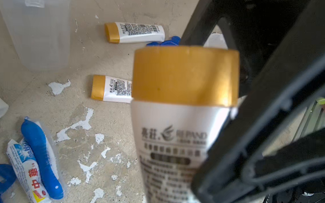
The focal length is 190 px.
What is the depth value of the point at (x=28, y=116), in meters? 0.282 meters
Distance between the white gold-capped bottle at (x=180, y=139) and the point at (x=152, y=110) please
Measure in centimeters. 1.3 centimeters
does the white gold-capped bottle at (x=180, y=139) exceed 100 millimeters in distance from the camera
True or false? false
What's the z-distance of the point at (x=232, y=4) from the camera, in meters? 0.097 meters
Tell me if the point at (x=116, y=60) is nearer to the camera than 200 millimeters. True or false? false
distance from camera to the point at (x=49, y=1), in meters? 0.210 meters
